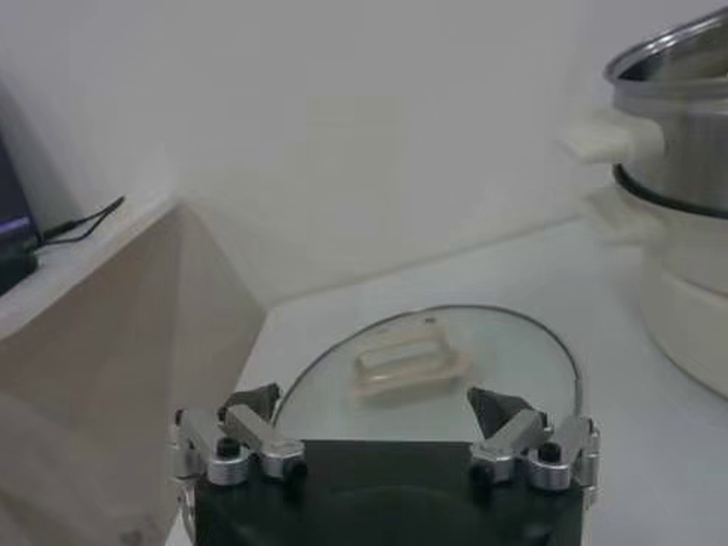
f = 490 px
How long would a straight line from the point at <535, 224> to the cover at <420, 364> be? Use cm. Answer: My estimate is 32.1 cm.
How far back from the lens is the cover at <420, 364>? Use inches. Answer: Close to 16.6 in.
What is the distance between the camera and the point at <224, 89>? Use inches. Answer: 24.0 in.
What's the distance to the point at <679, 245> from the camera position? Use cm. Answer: Looks like 30.6 cm.
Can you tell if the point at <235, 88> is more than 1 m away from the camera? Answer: No.
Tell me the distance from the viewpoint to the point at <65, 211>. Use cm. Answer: The depth is 69.6 cm.
